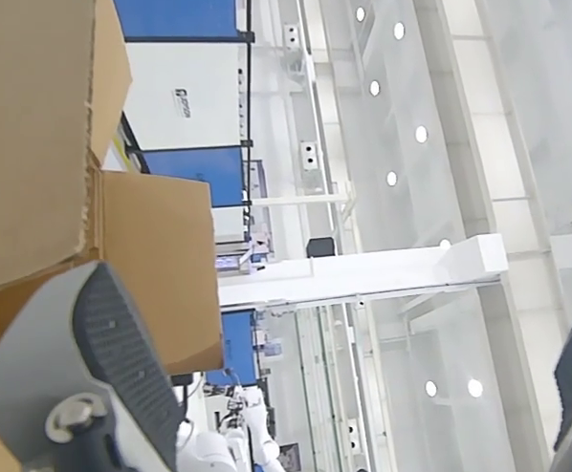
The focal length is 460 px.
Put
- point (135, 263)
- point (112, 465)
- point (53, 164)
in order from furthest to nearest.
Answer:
point (135, 263), point (53, 164), point (112, 465)

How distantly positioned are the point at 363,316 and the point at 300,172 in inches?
93.81

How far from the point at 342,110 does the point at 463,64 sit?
2.318 metres

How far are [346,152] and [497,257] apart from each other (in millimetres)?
2988

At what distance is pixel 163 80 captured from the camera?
3493mm

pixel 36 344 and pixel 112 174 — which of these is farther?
pixel 112 174

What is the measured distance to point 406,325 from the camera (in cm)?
660.6

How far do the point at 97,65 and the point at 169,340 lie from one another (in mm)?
282

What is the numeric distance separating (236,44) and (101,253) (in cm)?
294.7

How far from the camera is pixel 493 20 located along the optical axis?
514.5 cm

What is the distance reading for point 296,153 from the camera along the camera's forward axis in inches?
273.51

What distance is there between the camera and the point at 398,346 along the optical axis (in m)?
6.550

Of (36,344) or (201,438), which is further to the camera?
(201,438)

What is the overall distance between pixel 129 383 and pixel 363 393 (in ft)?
22.574

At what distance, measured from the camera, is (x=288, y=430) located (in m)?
6.870

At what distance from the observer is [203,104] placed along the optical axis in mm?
3756

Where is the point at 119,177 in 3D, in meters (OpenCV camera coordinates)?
(-0.185, -0.065, 0.545)

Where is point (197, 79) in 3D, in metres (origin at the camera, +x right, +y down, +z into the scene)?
(-0.622, -1.116, 3.468)

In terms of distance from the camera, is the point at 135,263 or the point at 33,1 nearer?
the point at 33,1

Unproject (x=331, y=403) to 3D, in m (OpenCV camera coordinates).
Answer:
(0.688, 2.566, 6.790)

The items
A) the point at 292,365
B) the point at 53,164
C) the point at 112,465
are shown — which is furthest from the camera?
the point at 292,365

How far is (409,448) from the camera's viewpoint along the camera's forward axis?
606.9cm

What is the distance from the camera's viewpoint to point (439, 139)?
5.571 meters
